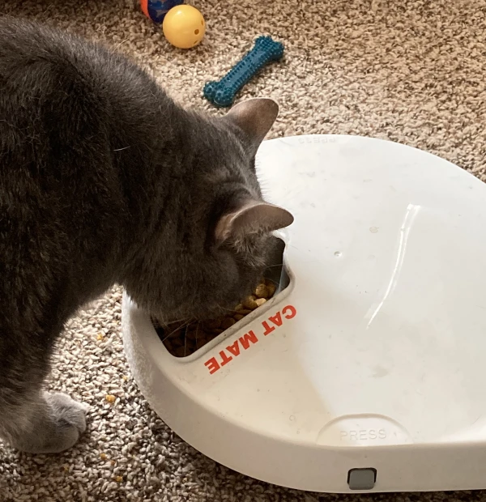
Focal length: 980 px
Q: open gripper how much for the yellow plastic ball in centimetres? Answer in JSON.
A: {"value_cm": 3.9}
Q: How long would a straight line from the yellow plastic ball at (184, 27) to the blue rubber bone toy at (243, 71) be in centimetres? Answer in JSON.
A: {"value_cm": 6.7}
